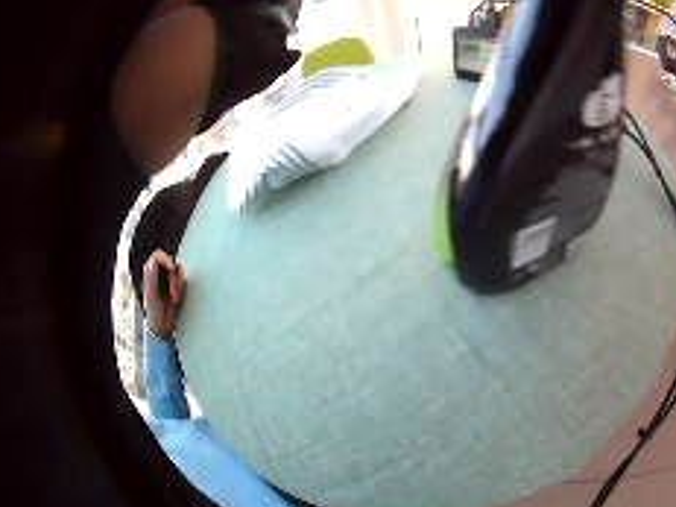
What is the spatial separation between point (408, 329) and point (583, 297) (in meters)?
0.125

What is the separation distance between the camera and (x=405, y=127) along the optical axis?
24.0cm

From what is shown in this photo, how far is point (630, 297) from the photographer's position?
67mm

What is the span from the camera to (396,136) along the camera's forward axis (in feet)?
0.788

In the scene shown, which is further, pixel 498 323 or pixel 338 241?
pixel 338 241

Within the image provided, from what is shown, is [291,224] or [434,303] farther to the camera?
[291,224]

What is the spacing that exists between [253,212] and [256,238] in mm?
54

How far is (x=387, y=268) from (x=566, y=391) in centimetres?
15.8

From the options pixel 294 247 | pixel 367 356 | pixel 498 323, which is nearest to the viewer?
pixel 498 323

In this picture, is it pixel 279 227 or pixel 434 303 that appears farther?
pixel 279 227

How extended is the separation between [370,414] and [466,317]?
104 millimetres

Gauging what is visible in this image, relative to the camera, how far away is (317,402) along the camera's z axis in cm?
18.4

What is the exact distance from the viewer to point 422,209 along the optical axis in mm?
187

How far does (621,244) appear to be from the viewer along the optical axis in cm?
7.9

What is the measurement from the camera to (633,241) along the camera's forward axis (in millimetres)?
72

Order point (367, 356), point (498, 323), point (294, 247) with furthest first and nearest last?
point (294, 247), point (367, 356), point (498, 323)

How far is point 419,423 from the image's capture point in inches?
5.33

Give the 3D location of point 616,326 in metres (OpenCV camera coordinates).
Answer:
(0.161, 0.056, 0.071)

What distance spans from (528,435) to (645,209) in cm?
20.3

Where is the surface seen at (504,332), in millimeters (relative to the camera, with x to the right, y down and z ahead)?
(100, 54, 121)

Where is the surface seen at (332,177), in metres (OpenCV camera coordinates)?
(-0.010, -0.083, 0.269)

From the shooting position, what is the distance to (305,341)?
21.1 centimetres

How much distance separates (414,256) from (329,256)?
82 millimetres
